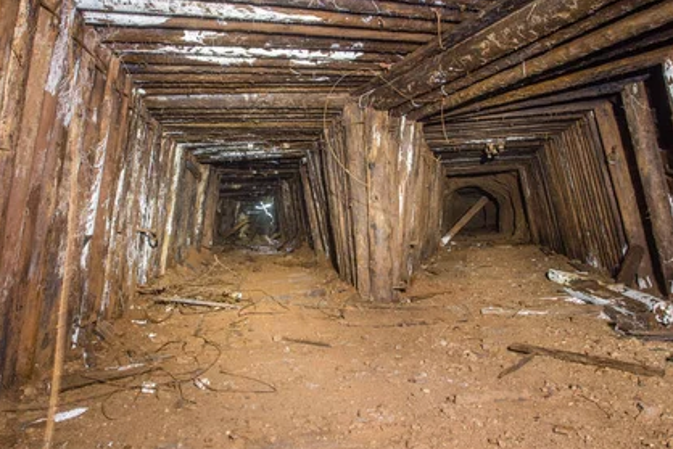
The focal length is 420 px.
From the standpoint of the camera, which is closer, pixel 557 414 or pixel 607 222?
pixel 557 414

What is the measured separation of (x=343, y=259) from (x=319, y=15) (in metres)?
4.40

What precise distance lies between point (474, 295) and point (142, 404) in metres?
4.54

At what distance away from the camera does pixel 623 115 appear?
5.89 m

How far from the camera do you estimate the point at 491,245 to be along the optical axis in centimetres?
1109

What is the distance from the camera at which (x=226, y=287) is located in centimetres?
700

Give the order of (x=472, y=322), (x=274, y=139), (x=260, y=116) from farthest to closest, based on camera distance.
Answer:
(x=274, y=139), (x=260, y=116), (x=472, y=322)

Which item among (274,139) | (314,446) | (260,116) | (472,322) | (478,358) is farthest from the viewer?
(274,139)

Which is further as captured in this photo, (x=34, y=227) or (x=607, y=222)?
(x=607, y=222)

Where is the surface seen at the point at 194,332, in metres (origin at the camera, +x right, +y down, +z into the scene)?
(-1.61, 1.19, 4.63)

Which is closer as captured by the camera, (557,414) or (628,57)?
(557,414)

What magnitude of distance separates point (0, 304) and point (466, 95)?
476 centimetres

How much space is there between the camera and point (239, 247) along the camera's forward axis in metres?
12.8

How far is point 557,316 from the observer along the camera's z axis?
5023 millimetres

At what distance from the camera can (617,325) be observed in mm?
4547

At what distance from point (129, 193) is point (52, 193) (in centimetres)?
220

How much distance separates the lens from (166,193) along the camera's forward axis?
23.4 feet

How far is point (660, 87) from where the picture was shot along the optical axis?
16.2 ft

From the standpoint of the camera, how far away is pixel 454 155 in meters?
9.57

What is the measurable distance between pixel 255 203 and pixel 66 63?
13482 millimetres

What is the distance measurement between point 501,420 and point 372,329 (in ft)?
6.83

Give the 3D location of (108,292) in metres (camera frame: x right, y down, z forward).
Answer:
(-2.63, 0.77, 4.66)

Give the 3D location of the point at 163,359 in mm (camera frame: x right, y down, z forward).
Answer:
(-1589, 1223, 3769)
